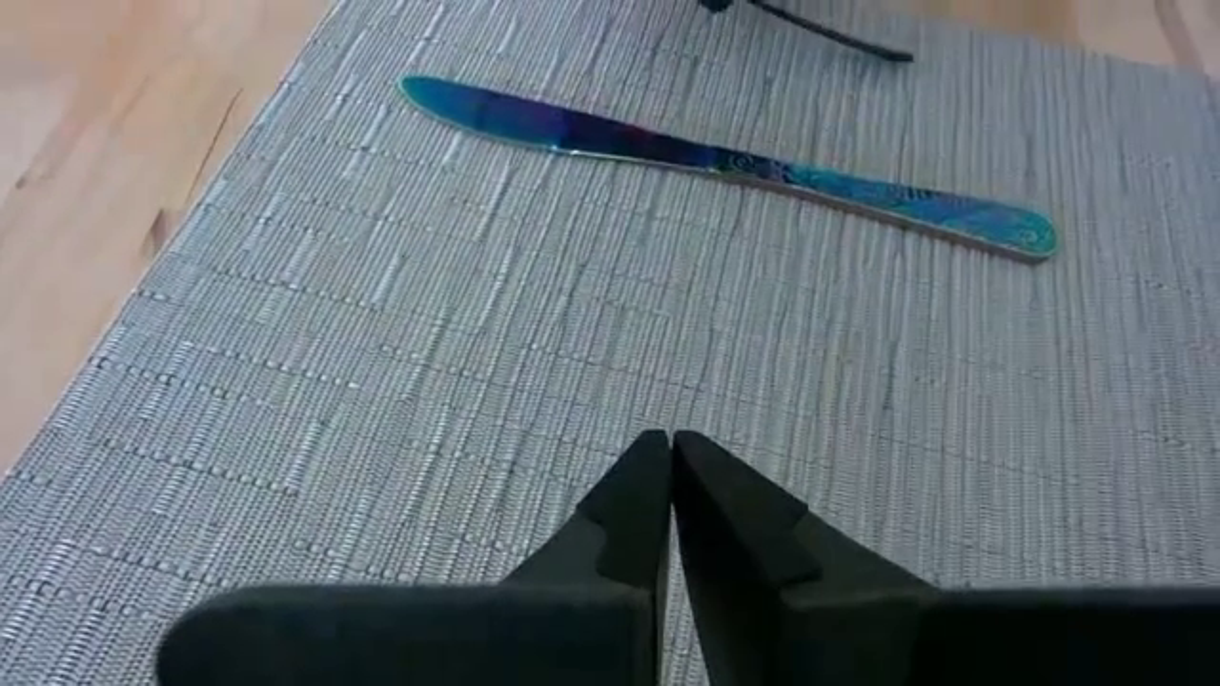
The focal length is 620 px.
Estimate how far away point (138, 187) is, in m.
0.202
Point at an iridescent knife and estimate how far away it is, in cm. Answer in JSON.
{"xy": [988, 225], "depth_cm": 21.5}
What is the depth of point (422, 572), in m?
0.157
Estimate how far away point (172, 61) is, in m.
0.227
